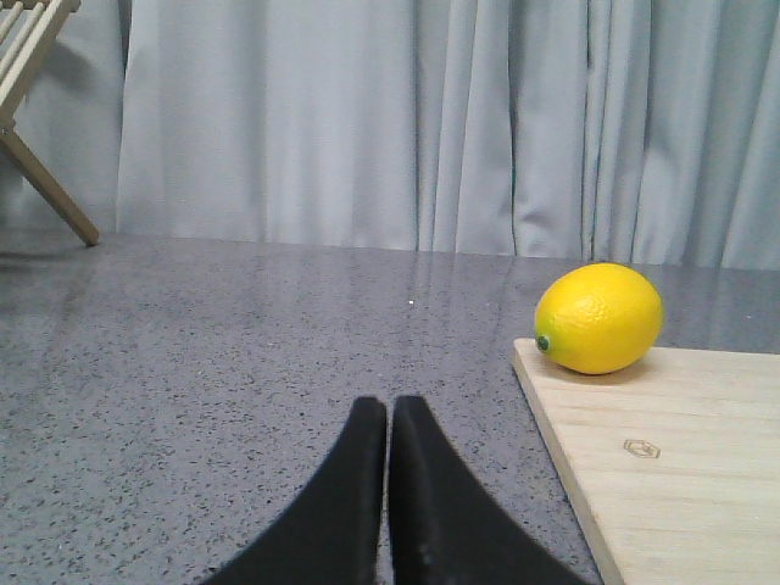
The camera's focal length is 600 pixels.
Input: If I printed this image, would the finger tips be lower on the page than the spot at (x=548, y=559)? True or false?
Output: false
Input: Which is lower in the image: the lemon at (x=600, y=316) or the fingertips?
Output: the fingertips
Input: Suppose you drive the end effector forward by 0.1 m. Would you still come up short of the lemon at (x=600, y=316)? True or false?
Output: true
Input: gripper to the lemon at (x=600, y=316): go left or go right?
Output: right
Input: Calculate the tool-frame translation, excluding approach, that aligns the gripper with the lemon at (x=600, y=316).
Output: right 0.125 m, down 0.077 m
